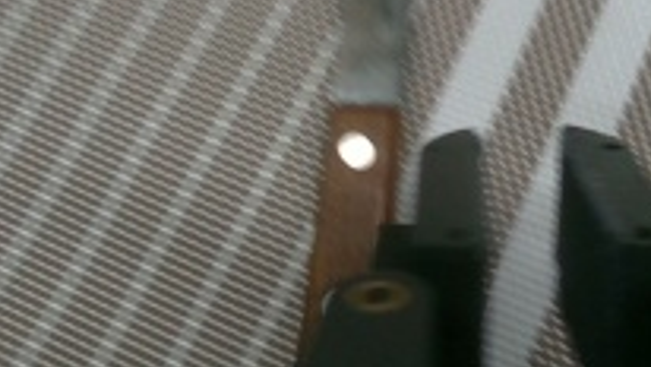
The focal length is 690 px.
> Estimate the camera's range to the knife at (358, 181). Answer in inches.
4.0
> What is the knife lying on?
The knife is lying on a striped woven surface.
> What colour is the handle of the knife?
The handle is brown.
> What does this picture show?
A blurry close-up shows a knife lying on a striped woven surface, with black gripper fingers in front of it.
